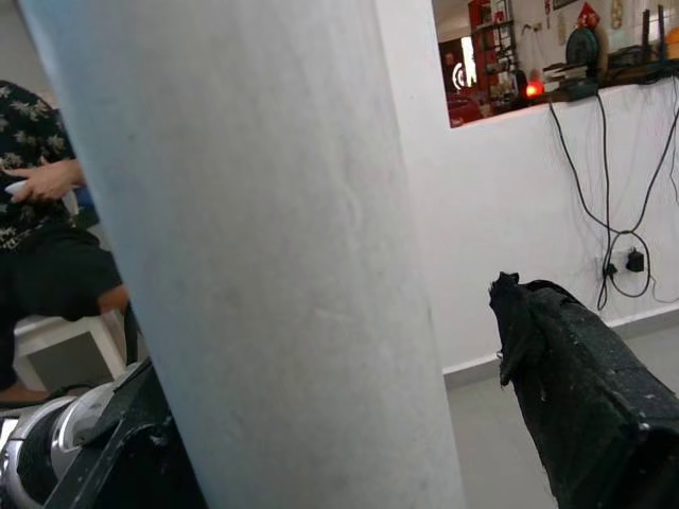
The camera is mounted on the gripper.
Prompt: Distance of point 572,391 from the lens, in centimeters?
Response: ~6.9 centimeters.

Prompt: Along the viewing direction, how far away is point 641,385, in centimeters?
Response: ~6.3 centimeters.

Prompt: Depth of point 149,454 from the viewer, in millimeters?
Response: ~64 millimeters.

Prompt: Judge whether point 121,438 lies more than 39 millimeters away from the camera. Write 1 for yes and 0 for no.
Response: 1

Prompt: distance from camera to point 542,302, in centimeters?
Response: ~8.5 centimeters.

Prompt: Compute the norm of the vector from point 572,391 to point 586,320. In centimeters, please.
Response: ~1.6 centimeters.

